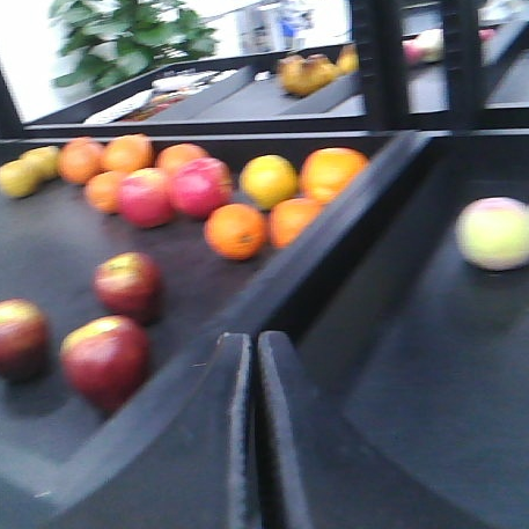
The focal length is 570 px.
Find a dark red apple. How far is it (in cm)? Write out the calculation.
Location: (104, 355)
Edge pixels: (76, 388), (139, 325)
Span in pixels = sqrt((139 - 76)^2 + (388 - 325)^2) = 89 px
True span ≈ 7.6 cm
Depth = focal length * true span / span in pixels = 570 * 7.6 / 89 = 48.7 cm
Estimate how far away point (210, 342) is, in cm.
49.0
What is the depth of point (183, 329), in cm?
63.7
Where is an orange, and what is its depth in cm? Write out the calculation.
Location: (235, 230)
Edge pixels: (204, 232), (265, 232)
Span in pixels = 265 - 204 = 61 px
True span ≈ 8.2 cm
Depth = focal length * true span / span in pixels = 570 * 8.2 / 61 = 76.6 cm
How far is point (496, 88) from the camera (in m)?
1.16
